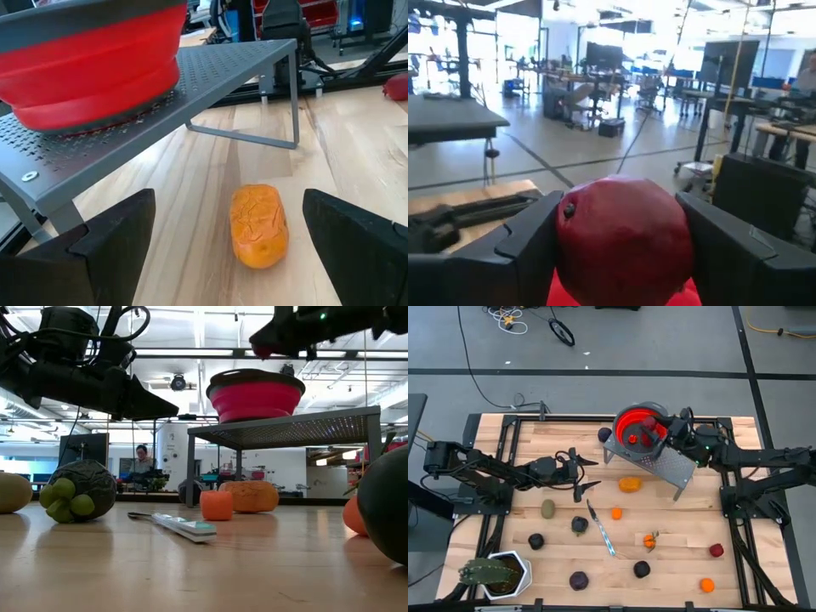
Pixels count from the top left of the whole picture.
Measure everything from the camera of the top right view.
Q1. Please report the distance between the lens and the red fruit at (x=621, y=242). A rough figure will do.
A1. about 3 inches

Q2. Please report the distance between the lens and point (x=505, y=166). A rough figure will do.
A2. about 121 inches

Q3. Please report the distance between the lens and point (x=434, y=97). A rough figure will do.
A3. about 47 inches

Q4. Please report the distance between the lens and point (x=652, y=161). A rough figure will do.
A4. about 148 inches

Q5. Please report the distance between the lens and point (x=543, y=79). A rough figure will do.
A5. about 213 inches

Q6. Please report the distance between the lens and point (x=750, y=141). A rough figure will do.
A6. about 113 inches

